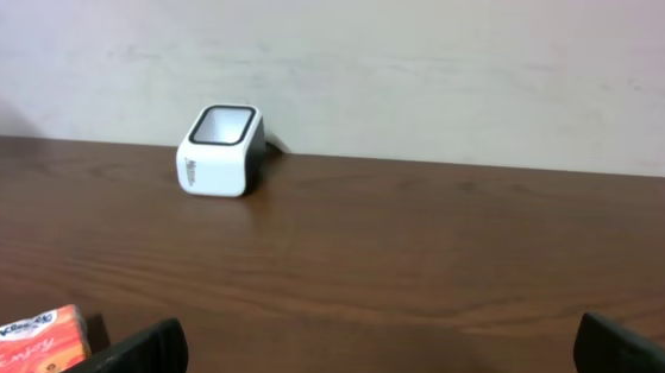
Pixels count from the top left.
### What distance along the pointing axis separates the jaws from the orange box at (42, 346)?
about 120 mm

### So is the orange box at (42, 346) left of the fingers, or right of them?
left

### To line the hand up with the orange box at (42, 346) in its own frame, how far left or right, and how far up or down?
left 220 mm, then down 115 mm

